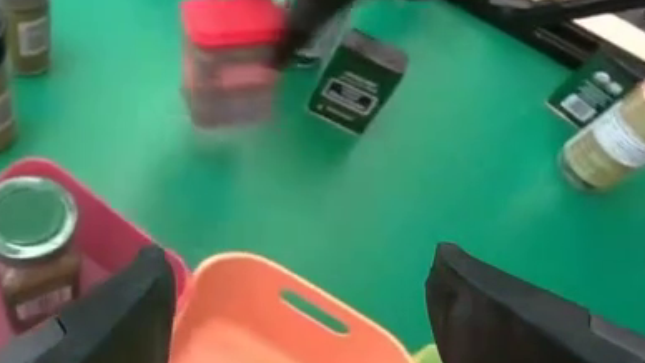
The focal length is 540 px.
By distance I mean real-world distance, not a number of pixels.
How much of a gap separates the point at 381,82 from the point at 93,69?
241 millimetres

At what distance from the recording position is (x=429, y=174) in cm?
51.6

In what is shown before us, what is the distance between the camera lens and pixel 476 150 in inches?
21.99

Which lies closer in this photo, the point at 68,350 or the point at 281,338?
the point at 68,350

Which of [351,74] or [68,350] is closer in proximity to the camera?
[68,350]

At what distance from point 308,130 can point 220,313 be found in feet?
0.66

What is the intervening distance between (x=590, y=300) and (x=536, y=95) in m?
0.25

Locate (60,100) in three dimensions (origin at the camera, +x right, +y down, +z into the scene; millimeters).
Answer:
(-208, -64, 403)

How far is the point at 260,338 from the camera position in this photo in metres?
0.36

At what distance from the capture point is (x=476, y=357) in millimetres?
89

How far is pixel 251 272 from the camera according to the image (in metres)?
0.32

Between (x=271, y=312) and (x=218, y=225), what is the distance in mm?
88

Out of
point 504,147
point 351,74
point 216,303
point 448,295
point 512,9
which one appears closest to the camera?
point 448,295

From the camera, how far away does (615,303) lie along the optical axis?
518 mm

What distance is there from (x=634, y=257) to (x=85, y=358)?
1.971 feet

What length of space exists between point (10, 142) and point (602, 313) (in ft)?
1.67

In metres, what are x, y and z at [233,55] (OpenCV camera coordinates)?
(-0.058, -0.080, 0.341)

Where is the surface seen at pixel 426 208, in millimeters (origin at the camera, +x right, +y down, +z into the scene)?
(89, 24, 490)

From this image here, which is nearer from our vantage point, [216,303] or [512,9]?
[216,303]

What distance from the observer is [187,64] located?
0.35 meters

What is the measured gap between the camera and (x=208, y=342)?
1.136 ft

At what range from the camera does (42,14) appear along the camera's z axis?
0.36m

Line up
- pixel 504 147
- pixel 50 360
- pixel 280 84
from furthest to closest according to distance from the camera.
pixel 504 147 > pixel 280 84 > pixel 50 360
